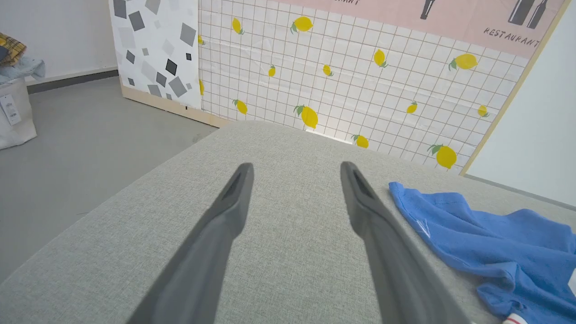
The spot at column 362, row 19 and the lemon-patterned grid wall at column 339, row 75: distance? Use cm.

Roughly 20.4cm in a straight line.

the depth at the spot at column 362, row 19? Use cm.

Close to 74.8cm.

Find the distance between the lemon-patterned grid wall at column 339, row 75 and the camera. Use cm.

Around 86.1cm.

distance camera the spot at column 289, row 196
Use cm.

Looks like 29.4cm.

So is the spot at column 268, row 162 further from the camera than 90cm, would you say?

No.

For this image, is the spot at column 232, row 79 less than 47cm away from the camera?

No.

